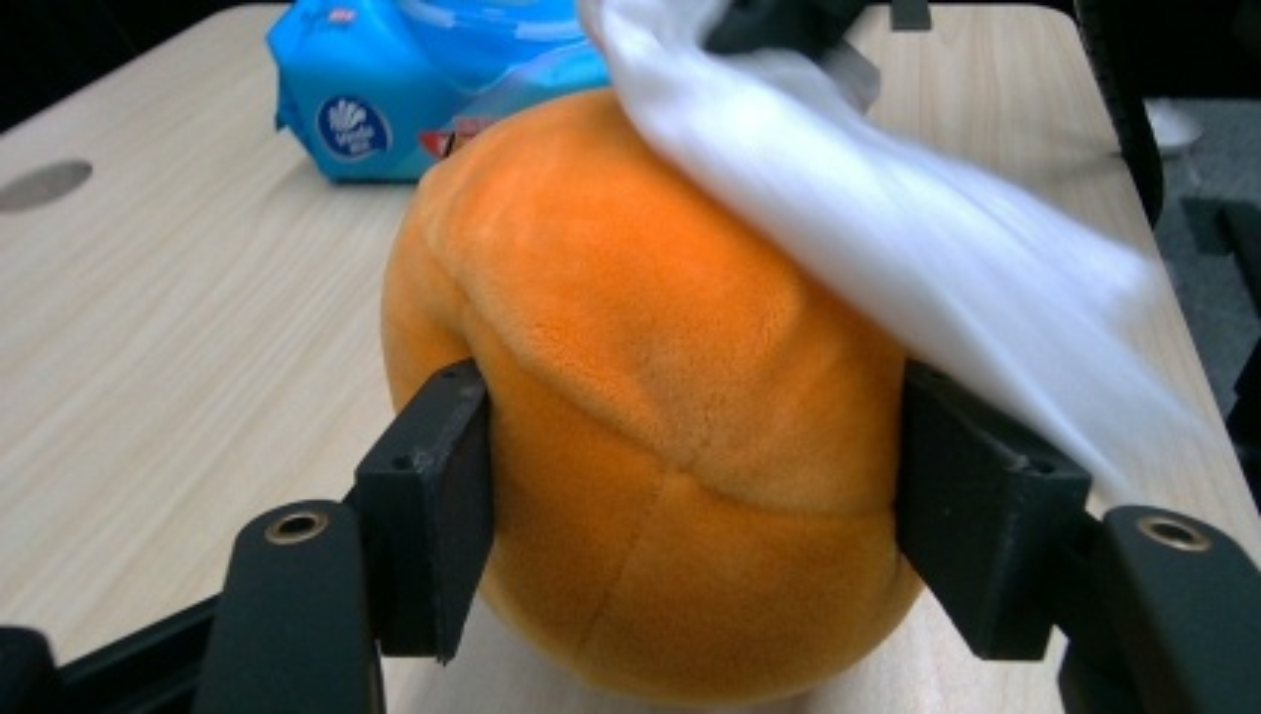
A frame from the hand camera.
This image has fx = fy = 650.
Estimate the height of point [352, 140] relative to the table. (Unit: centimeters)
2.8

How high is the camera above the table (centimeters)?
15.9

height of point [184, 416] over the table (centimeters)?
0.0

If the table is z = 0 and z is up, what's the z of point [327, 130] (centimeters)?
3.2

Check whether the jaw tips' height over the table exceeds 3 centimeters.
Yep.

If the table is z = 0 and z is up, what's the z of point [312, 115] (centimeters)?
3.8

